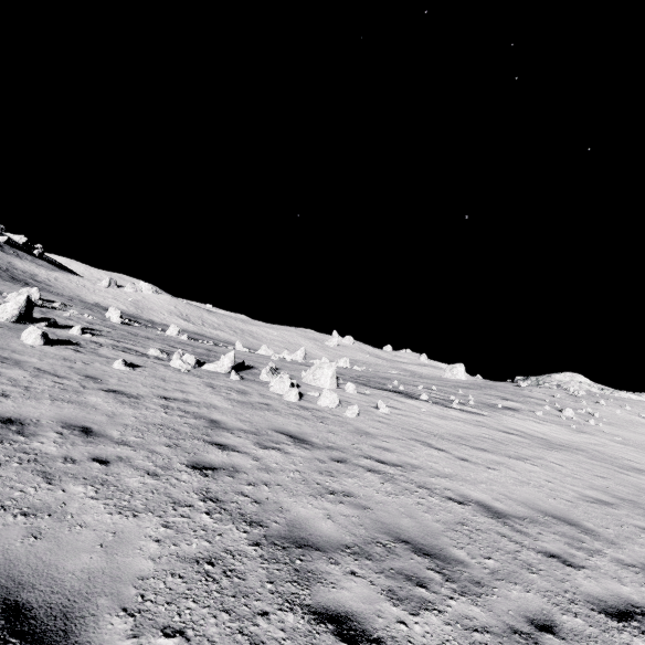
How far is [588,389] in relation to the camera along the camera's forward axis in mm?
37246

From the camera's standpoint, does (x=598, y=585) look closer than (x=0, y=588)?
No

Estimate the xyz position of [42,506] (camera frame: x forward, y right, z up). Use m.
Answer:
(3.86, -2.99, -1.98)

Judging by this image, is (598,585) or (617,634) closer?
(617,634)

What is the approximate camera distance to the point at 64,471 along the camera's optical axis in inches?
183

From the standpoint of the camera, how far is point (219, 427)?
772cm

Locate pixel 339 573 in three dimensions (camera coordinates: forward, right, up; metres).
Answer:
(3.83, 0.19, -2.75)

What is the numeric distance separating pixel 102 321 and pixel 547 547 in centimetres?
3026

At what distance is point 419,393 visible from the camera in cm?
1990

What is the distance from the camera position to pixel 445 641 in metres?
3.22

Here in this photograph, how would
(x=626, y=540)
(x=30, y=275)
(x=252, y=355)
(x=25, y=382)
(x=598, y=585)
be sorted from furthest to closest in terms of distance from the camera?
(x=30, y=275), (x=252, y=355), (x=25, y=382), (x=626, y=540), (x=598, y=585)

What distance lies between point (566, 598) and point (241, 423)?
255 inches

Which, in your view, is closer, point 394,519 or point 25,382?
point 394,519

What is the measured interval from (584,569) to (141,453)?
273 inches

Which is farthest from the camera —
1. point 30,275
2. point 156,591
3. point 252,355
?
point 30,275

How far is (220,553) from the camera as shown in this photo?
3732mm

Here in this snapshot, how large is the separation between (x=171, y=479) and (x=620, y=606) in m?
6.11

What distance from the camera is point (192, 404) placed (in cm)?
908

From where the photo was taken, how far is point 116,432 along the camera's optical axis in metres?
6.27

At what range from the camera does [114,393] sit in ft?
28.1

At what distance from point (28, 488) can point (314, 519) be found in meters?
3.41

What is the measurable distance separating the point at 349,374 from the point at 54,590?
20584mm

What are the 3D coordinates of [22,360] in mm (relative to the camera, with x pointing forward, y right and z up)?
(9769, -8068, -1055)
